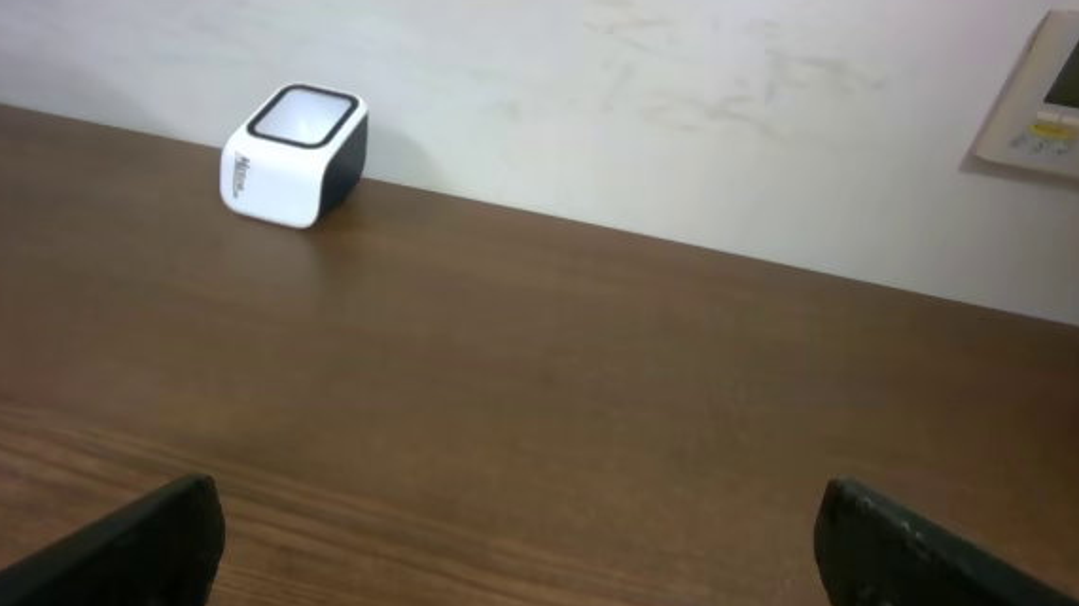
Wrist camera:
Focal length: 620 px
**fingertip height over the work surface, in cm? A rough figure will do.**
Roughly 17 centimetres.

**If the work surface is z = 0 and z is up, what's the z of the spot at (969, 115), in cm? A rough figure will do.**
Roughly 17 centimetres.

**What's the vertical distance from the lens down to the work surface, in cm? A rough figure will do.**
Roughly 25 centimetres.

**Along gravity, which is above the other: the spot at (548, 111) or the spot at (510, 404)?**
The spot at (548, 111).

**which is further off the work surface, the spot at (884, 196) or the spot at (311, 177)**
The spot at (884, 196).

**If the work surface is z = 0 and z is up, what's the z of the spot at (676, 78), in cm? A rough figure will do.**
Roughly 15 centimetres.

